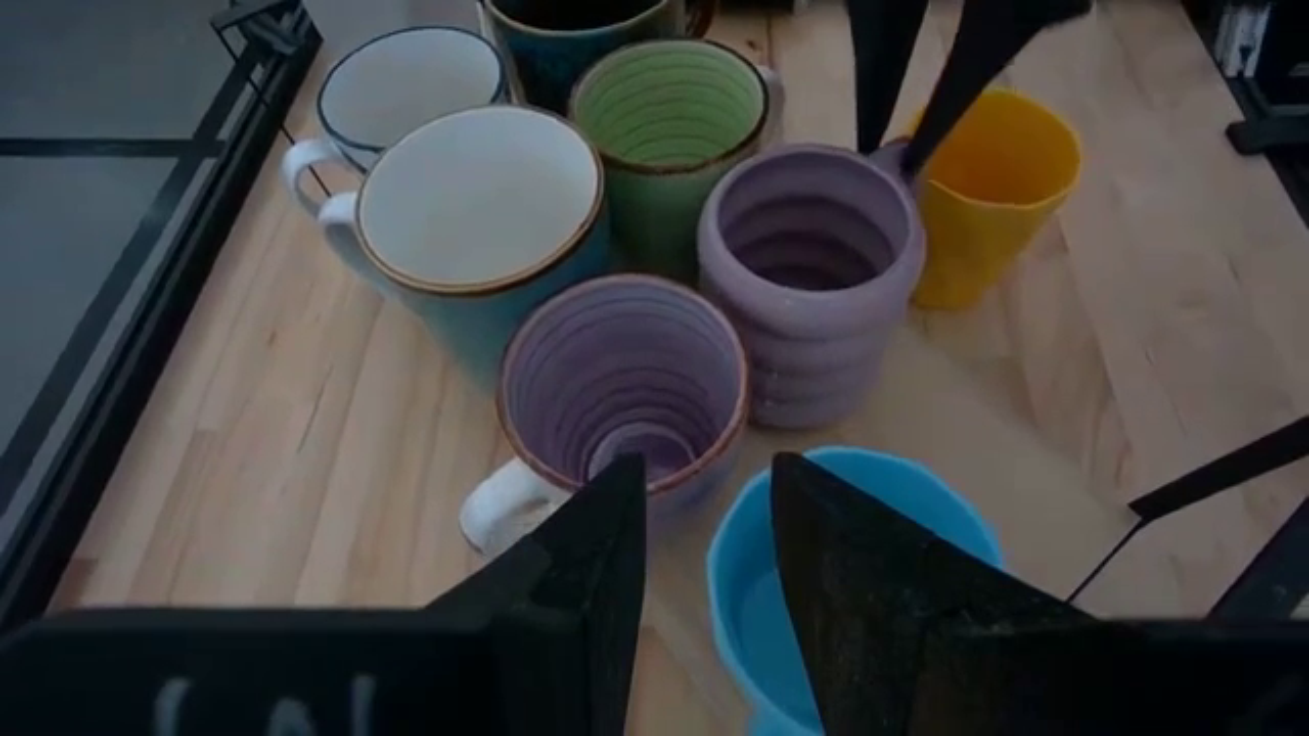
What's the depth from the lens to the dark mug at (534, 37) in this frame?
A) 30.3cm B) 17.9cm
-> A) 30.3cm
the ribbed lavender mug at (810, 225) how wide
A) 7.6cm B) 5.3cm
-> A) 7.6cm
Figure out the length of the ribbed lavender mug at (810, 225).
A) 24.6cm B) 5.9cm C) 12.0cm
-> C) 12.0cm
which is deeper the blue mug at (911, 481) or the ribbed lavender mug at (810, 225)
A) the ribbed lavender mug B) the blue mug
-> A) the ribbed lavender mug
